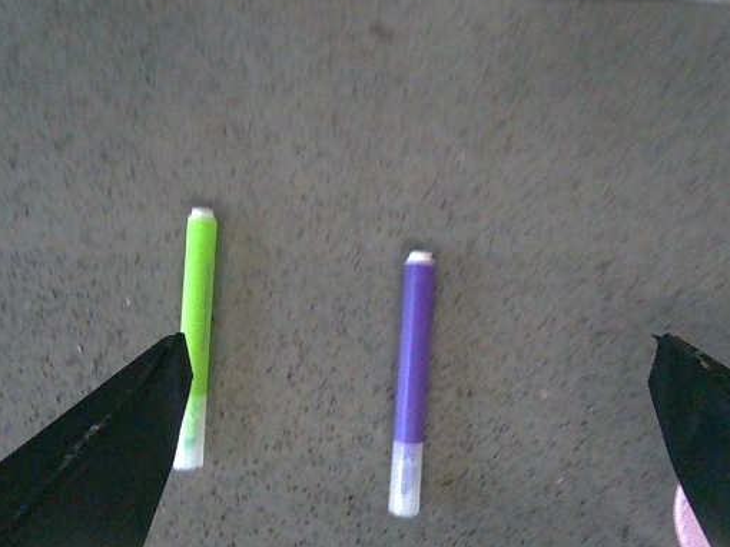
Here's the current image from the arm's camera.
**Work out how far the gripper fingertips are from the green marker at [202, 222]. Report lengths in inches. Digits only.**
8.5

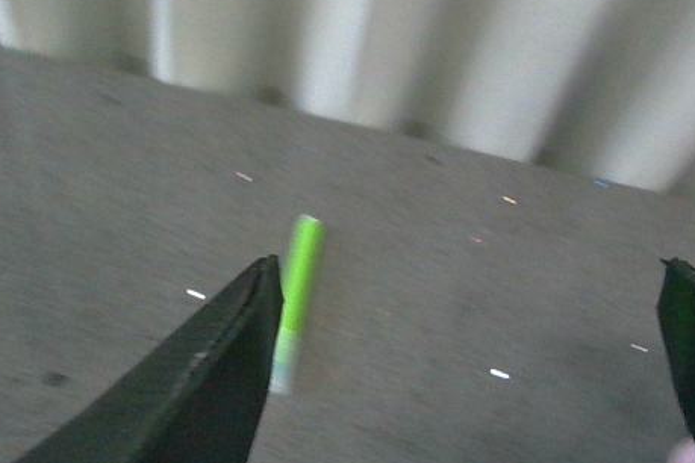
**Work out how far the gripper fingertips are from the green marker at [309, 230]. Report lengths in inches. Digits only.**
15.0

